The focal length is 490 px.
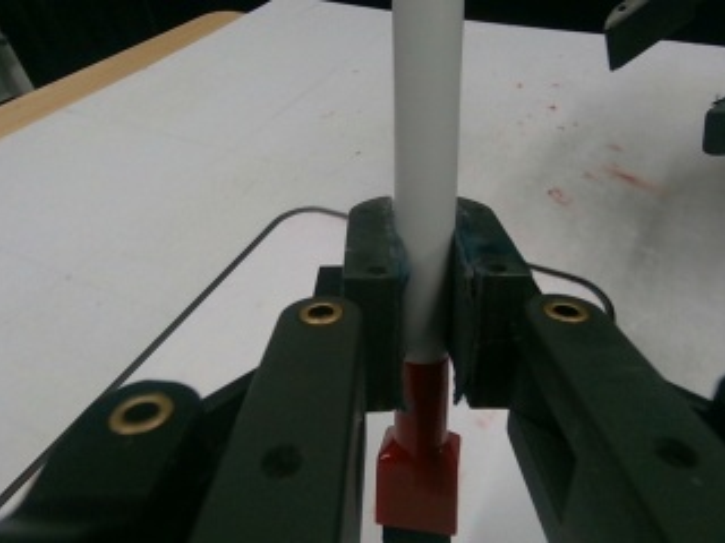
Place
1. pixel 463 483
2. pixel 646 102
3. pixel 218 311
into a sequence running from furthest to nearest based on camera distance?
1. pixel 646 102
2. pixel 218 311
3. pixel 463 483

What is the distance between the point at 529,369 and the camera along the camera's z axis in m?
0.07

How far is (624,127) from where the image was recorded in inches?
12.01

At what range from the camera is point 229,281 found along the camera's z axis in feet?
0.72

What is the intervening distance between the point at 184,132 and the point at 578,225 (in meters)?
0.25

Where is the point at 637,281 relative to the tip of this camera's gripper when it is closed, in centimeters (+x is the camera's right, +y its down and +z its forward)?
(11.0, 0.9, 10.1)

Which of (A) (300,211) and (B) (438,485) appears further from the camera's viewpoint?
(A) (300,211)

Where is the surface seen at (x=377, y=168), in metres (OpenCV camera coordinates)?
(0.009, -0.060, 0.287)

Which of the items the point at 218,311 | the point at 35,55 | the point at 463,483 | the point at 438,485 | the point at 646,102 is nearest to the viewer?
the point at 438,485

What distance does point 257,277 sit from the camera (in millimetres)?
222

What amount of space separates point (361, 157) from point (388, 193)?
4.2cm

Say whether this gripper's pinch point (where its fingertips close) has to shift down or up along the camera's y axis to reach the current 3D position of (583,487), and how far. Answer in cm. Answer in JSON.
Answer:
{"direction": "down", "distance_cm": 2.8}

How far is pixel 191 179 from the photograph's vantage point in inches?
11.35

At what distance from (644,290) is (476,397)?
165 millimetres

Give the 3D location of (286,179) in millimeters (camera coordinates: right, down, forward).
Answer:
(-43, -52, 283)

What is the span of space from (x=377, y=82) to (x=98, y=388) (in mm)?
285

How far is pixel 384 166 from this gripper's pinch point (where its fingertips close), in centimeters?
18.9

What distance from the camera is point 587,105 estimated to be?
0.33 m

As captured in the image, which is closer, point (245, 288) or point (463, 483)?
point (463, 483)

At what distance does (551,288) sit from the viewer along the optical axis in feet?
0.67

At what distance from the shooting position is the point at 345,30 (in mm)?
457

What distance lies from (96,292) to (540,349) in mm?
215

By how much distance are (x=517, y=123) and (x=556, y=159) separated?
0.155 ft

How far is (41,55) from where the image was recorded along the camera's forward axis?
1534mm

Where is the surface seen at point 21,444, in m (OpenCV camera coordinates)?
(-0.116, 0.059, 0.173)

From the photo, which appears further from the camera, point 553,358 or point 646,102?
point 646,102

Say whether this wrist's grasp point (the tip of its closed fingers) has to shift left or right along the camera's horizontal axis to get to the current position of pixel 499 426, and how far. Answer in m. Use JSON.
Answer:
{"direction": "right", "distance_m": 0.035}
